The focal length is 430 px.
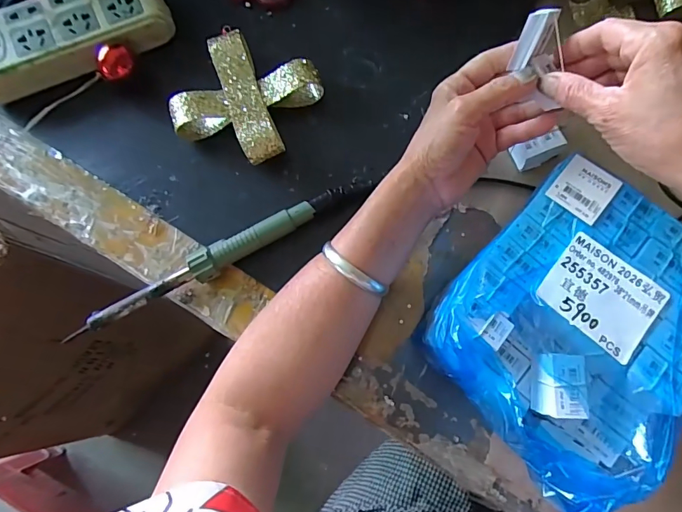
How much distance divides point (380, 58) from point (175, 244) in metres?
0.26

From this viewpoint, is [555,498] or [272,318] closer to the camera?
[555,498]

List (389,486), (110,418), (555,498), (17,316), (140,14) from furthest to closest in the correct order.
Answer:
(110,418), (17,316), (389,486), (140,14), (555,498)

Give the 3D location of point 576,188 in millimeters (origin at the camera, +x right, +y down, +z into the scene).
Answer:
(168, -48, 297)

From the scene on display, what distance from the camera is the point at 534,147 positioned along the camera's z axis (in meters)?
0.37

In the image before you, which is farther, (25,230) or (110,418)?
(110,418)

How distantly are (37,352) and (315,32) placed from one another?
505 millimetres

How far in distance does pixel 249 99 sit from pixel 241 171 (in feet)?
0.21

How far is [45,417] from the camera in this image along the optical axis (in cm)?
68.6

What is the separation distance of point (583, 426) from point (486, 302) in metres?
0.11

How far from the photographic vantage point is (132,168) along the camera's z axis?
1.312ft

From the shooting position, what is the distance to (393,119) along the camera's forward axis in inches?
15.74

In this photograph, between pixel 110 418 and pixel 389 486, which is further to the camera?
pixel 110 418

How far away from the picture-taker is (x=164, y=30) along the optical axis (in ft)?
1.35

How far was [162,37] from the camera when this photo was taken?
0.41 metres

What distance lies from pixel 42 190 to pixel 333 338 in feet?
0.99

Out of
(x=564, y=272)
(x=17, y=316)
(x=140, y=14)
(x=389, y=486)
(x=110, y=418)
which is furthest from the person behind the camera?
(x=110, y=418)

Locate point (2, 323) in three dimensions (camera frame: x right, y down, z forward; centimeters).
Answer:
(-36.0, 7.2, 48.7)

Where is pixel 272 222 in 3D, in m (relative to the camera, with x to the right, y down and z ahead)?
(-0.056, -0.028, 0.359)

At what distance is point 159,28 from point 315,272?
11.33 inches

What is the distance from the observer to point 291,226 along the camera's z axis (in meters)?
0.36

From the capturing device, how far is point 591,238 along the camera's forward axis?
0.942 ft

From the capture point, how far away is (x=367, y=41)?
42.5cm
